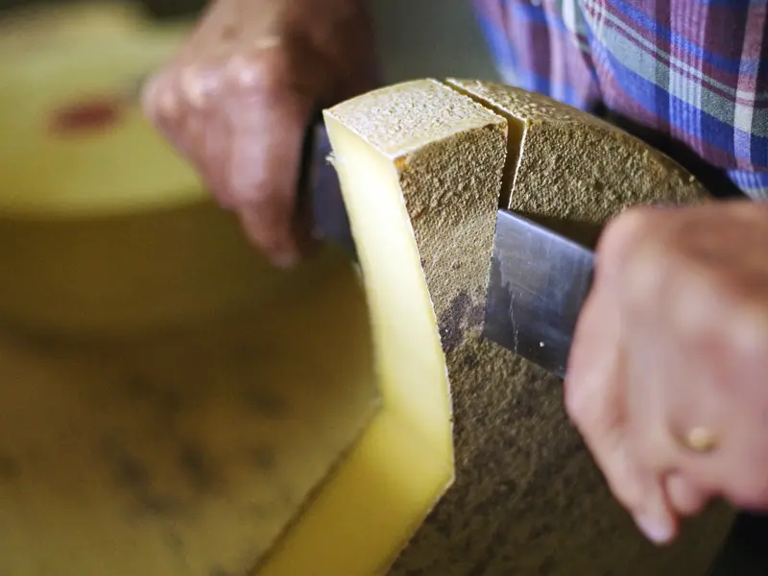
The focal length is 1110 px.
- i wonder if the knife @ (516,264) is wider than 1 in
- Yes
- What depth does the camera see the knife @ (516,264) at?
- Maybe 21.2 in.
